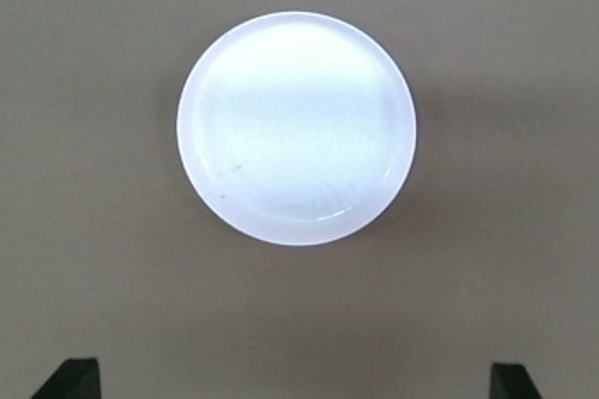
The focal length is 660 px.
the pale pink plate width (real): 186 mm
